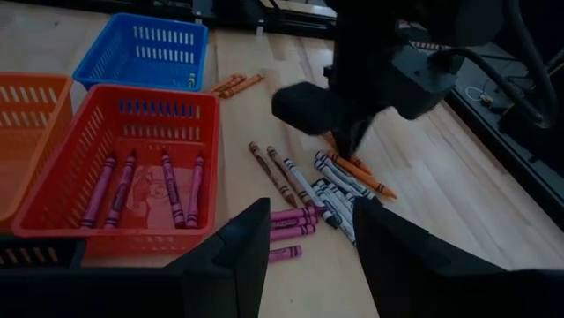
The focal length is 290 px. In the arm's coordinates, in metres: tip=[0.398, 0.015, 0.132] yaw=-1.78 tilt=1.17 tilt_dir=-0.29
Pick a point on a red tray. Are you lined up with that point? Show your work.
Red tray: pixel (53, 208)
Spot straight below the gripper: below the picture
Error right in the picture ≈ -0.151 m
Error up in the picture ≈ 0.049 m
Picture right, in the arm's axes = (cos(yaw), sin(yaw)) = (cos(-1.78), sin(-1.78)) = (-0.208, -0.978)
Picture up, in the arm's axes = (-sin(yaw), cos(yaw)) = (0.978, -0.208)
Move = error right × picture right + error up × picture up = -0.151 × (-0.208, -0.978) + 0.049 × (0.978, -0.208) = (0.079, 0.137) m
New position = tip + move = (0.398, 0.015) + (0.079, 0.137) = (0.477, 0.152) m
Distance to move = √(0.079² + 0.137²) = 0.158 m
Lined up (within 0.02 m)? 0.158 ≥ 0.02, so no
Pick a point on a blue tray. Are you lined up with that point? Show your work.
Blue tray: pixel (141, 44)
Spot straight below the gripper: below the picture
Error right in the picture ≈ -0.187 m
Error up in the picture ≈ 0.309 m
Picture right, in the arm's axes = (cos(yaw), sin(yaw)) = (cos(-1.78), sin(-1.78)) = (-0.208, -0.978)
Picture up, in the arm's axes = (-sin(yaw), cos(yaw)) = (0.978, -0.208)
Move = error right × picture right + error up × picture up = -0.187 × (-0.208, -0.978) + 0.309 × (0.978, -0.208) = (0.341, 0.119) m
New position = tip + move = (0.398, 0.015) + (0.341, 0.119) = (0.739, 0.134) m
Distance to move = √(0.341² + 0.119²) = 0.361 m
Lined up (within 0.02 m)? 0.361 ≥ 0.02, so no
